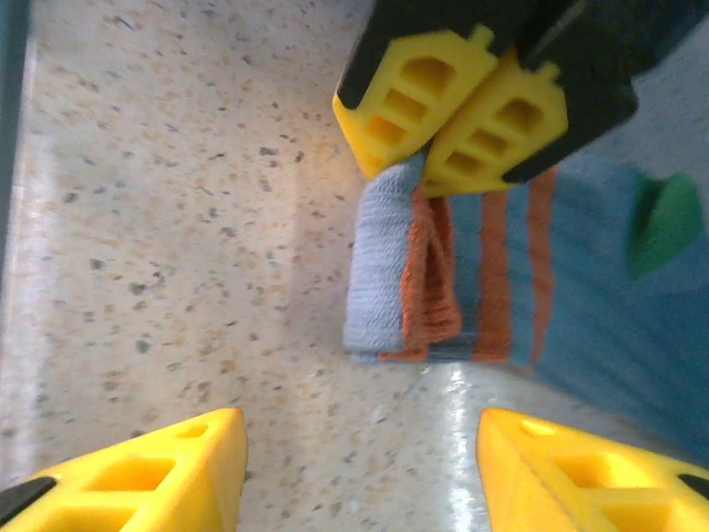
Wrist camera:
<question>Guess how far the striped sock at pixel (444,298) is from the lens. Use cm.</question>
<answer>About 13.0 cm.</answer>
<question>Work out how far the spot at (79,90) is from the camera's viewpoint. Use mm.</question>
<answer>Roughly 126 mm.</answer>
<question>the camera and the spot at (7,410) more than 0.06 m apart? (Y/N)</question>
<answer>Y.</answer>
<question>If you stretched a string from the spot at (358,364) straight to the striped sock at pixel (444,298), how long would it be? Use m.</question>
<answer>Roughly 0.036 m in a straight line.</answer>
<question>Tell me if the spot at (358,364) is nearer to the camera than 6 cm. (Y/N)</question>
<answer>N.</answer>
